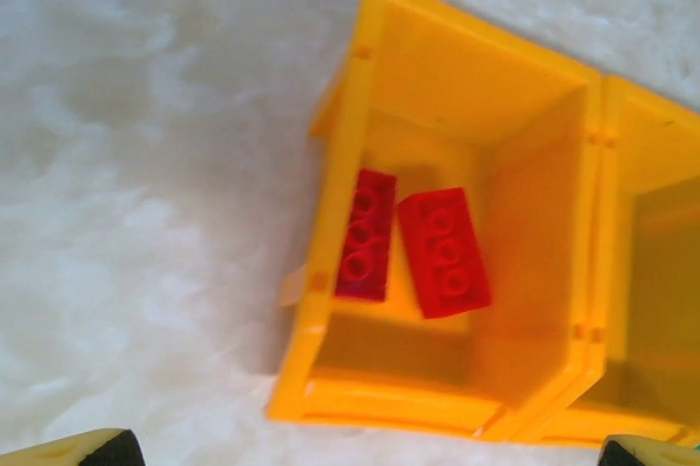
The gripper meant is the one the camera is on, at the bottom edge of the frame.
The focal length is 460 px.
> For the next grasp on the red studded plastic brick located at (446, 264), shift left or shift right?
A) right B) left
A
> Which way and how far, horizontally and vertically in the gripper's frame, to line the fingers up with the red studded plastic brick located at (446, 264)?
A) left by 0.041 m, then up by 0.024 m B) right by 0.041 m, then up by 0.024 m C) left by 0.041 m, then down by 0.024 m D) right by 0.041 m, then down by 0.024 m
D
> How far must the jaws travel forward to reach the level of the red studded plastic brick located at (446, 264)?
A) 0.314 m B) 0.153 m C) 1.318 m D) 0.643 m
B
